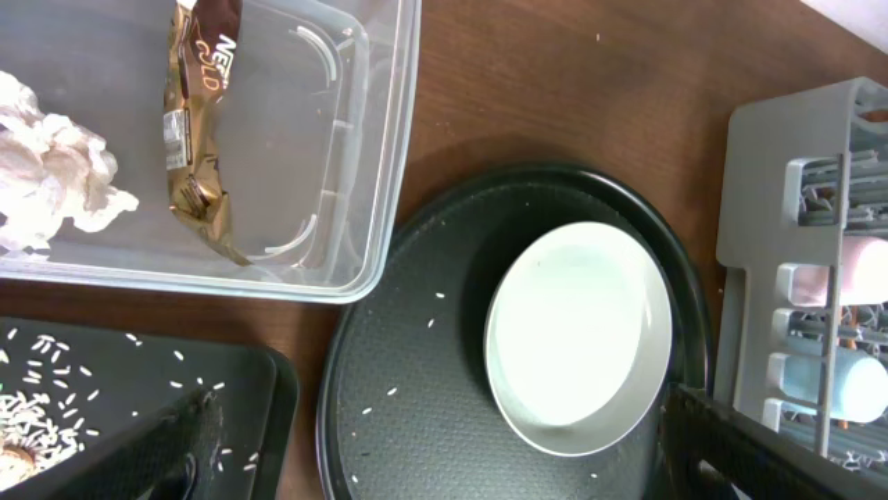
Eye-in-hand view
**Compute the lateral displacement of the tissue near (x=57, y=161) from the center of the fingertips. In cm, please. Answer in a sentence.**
The arm's lateral step to align the jaws with the tissue near (x=57, y=161) is 18.0 centimeters to the left.

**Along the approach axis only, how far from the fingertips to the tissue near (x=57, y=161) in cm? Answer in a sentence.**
Along where the gripper points, the separation between its tips and the tissue near (x=57, y=161) is 13.4 centimeters.

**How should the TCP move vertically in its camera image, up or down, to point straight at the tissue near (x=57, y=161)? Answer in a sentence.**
The gripper, to aim squarely at the tissue near (x=57, y=161), must move in the image up.

